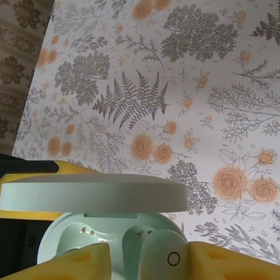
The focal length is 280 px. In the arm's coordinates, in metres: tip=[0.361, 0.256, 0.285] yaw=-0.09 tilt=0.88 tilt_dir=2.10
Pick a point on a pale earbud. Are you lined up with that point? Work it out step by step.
Pale earbud: pixel (161, 265)
Where the gripper would land, going straight down: (148, 255)
Error right in the image ≈ 0.006 m
Error up in the image ≈ -0.002 m
Image right, in the arm's axes = (cos(yaw), sin(yaw)) = (cos(-0.09), sin(-0.09)) = (0.996, -0.090)
Image up, in the arm's axes = (-sin(yaw), cos(yaw)) = (0.090, 0.996)
Move = error right × image right + error up × image up = 0.006 × (0.996, -0.090) + (-0.002) × (0.090, 0.996) = (0.006, -0.003) m
Target = tip + move = (0.361, 0.256) + (0.006, -0.003) = (0.367, 0.253) m
Distance to move = √(0.006² + (-0.003)²) = 0.007 m
Lined up (within 0.02 m)? 0.007 < 0.02, so yes
